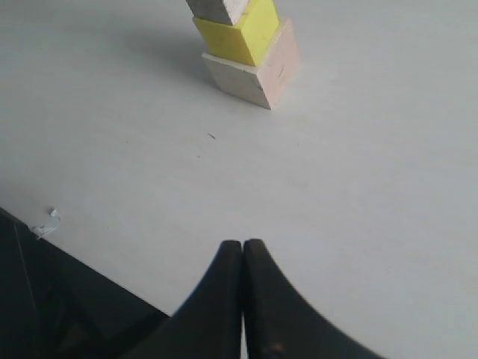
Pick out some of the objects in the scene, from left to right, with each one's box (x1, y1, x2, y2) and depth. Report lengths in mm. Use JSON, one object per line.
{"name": "yellow block", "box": [193, 0, 279, 66], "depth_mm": 371}
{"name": "white wooden block", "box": [202, 19, 299, 109], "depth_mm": 426}

